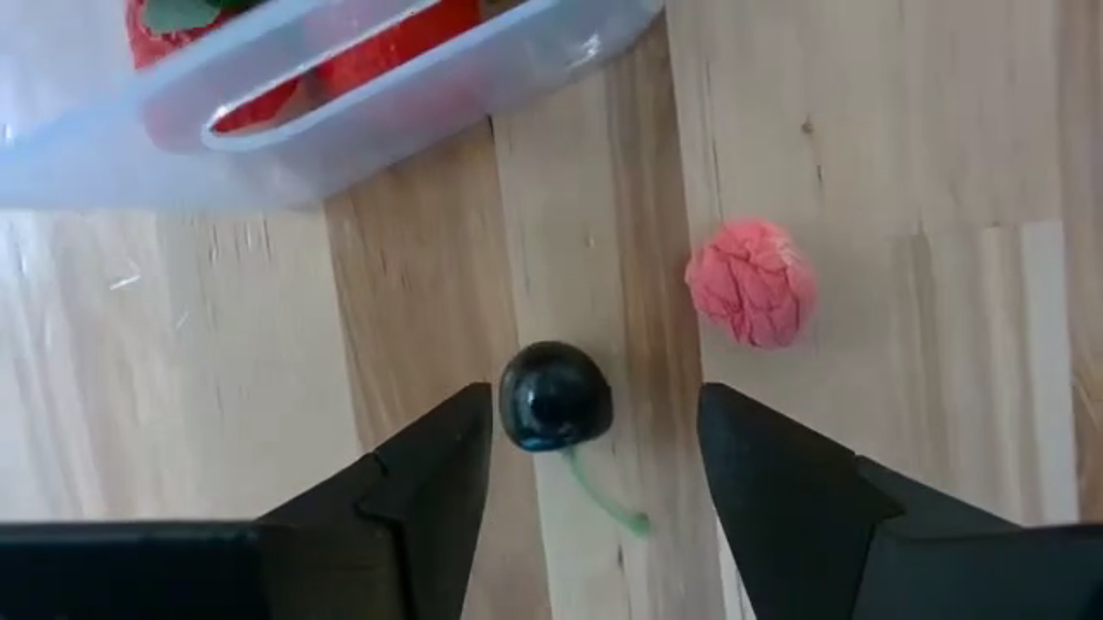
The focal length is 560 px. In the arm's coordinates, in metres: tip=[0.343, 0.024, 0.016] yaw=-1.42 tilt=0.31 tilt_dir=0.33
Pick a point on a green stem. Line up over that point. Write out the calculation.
Green stem: at (598, 495)
Where the gripper would land: (605, 396)
Gap right in the image ≈ -0.001 m
Gap up in the image ≈ -0.026 m
Image right, in the arm's axes = (cos(yaw), sin(yaw)) = (cos(-1.42), sin(-1.42)) = (0.150, -0.989)
Image up, in the arm's axes = (-sin(yaw), cos(yaw)) = (0.989, 0.150)
Move = gap right × image right + gap up × image up = -0.001 × (0.150, -0.989) + (-0.026) × (0.989, 0.150) = (-0.026, -0.003) m
New position = tip + move = (0.343, 0.024) + (-0.026, -0.003) = (0.317, 0.021) m
Distance to move = √((-0.026)² + (-0.003)²) = 0.026 m
Already lined up (within 0.02 m)? 0.026 ≥ 0.02, so no
